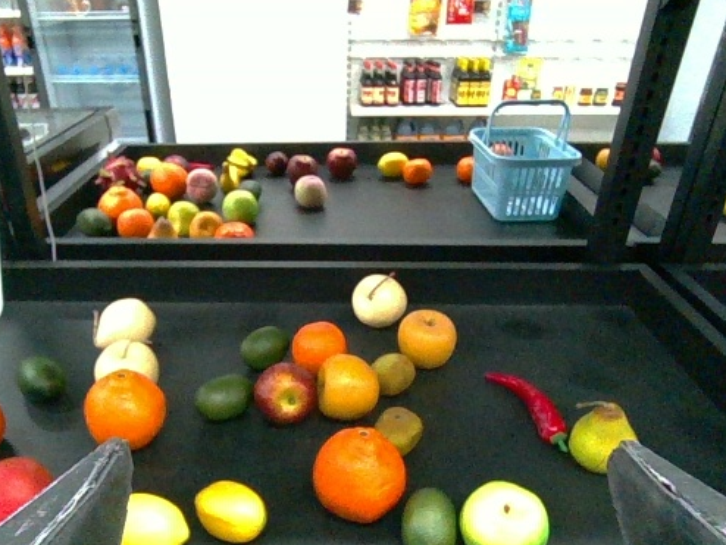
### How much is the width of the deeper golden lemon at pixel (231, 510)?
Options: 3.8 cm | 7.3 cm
7.3 cm

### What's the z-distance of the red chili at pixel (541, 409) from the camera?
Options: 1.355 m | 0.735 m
0.735 m

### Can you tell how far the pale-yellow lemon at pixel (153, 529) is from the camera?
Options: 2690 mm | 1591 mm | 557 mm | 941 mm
557 mm

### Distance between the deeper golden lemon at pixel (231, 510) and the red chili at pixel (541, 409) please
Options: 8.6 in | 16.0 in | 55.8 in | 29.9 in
16.0 in

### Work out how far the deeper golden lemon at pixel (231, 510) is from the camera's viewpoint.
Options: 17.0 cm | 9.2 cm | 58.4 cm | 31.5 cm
58.4 cm

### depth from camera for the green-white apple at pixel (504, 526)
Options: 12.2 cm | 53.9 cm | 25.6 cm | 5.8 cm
53.9 cm

